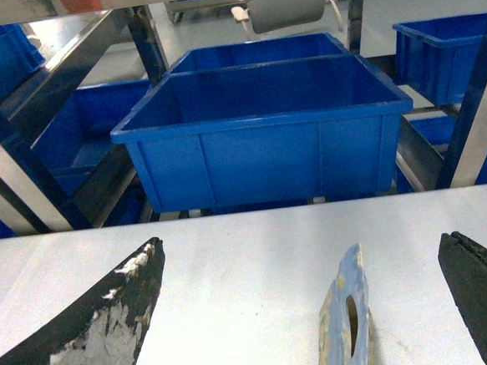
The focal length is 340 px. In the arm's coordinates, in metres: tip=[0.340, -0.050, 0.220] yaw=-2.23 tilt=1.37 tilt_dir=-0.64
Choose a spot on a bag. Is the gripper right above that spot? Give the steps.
Bag: pixel (344, 315)
Spot straight below the gripper: below the picture
Gap right in the picture ≈ 0.026 m
Gap up in the picture ≈ 0.063 m
Picture right, in the arm's axes = (cos(yaw), sin(yaw)) = (cos(-2.23), sin(-2.23)) = (-0.612, -0.790)
Picture up, in the arm's axes = (-sin(yaw), cos(yaw)) = (0.790, -0.612)
Move = gap right · picture right + gap up · picture up = 0.026 · (-0.612, -0.790) + 0.063 · (0.790, -0.612) = (0.034, -0.059) m
Goal = tip + move = (0.340, -0.050) + (0.034, -0.059) = (0.374, -0.109) m
Length of the move = √(0.034² + (-0.059)²) = 0.068 m
Lined up (within 0.02 m)? 0.068 ≥ 0.02, so no
